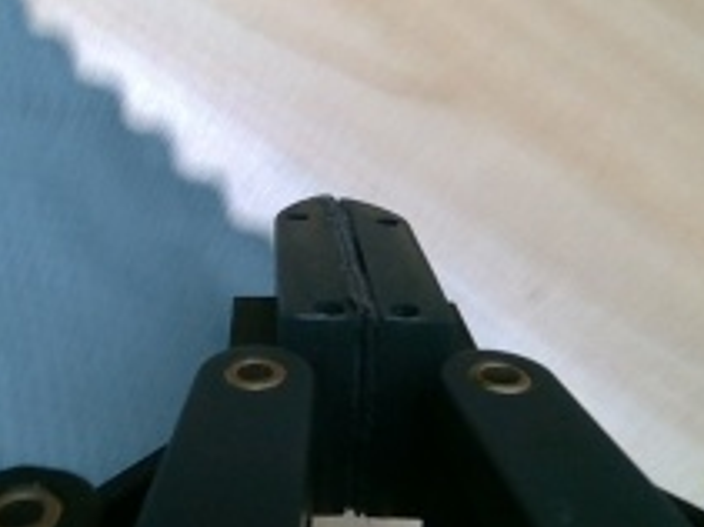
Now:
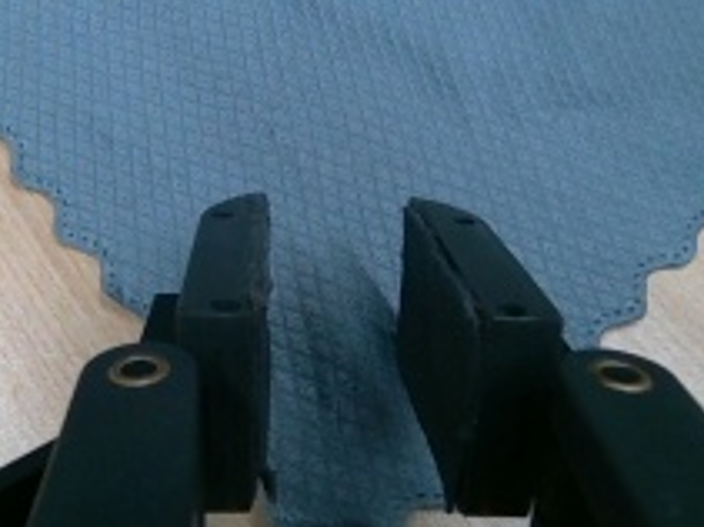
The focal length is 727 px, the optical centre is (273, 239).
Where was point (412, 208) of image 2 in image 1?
on the gripper
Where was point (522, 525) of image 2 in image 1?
on the gripper
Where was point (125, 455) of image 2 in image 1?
on the gripper
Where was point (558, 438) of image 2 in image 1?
on the gripper
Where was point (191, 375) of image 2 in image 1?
on the gripper
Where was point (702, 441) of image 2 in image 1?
on the gripper
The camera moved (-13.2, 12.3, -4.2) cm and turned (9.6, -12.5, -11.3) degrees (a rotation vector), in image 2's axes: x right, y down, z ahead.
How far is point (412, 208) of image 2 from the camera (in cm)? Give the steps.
Same point in image 1: it moves with the camera, so can't triangulate
Estimated depth ~ 9.6 cm
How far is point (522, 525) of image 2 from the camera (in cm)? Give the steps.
Same point in image 1: it moves with the camera, so can't triangulate
Estimated depth ~ 10.1 cm
